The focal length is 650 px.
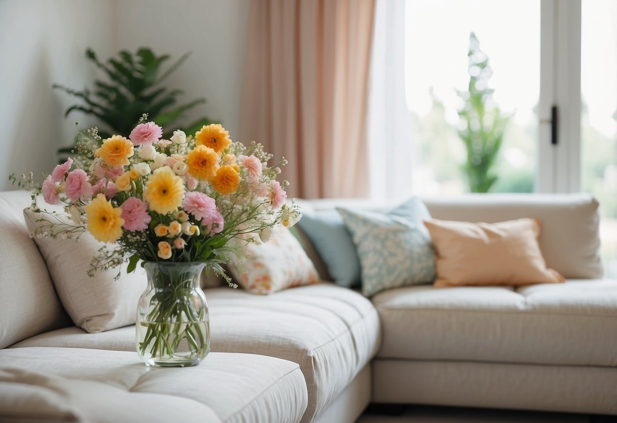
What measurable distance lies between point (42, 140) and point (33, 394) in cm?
253

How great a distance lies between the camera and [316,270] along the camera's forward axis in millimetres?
3029

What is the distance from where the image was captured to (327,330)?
201 centimetres

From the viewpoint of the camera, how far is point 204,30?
4.04 metres

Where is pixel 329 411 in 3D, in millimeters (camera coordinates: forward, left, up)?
(1984, -64, -613)

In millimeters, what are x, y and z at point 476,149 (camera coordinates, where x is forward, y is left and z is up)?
(3834, -994, 369)

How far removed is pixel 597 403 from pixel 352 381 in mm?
911

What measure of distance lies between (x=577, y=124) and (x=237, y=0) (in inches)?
84.0

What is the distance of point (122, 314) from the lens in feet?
6.37

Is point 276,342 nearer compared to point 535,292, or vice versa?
point 276,342

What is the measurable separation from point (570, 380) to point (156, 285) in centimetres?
169

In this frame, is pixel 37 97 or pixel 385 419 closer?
pixel 385 419

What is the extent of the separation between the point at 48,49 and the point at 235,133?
3.86 ft

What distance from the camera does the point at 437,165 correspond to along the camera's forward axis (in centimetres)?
391

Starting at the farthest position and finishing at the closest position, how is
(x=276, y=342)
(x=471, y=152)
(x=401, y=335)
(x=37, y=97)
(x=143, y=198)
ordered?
(x=471, y=152) → (x=37, y=97) → (x=401, y=335) → (x=276, y=342) → (x=143, y=198)

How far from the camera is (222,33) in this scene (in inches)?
158

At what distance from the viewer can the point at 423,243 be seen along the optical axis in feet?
9.45

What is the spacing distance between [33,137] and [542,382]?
8.54 ft

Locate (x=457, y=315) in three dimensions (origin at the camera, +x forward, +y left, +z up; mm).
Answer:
(2434, -558, -393)

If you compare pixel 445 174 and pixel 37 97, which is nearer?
pixel 37 97

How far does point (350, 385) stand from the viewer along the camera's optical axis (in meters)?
2.23

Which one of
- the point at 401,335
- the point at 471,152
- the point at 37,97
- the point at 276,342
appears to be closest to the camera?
the point at 276,342

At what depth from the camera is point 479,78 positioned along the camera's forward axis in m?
3.79
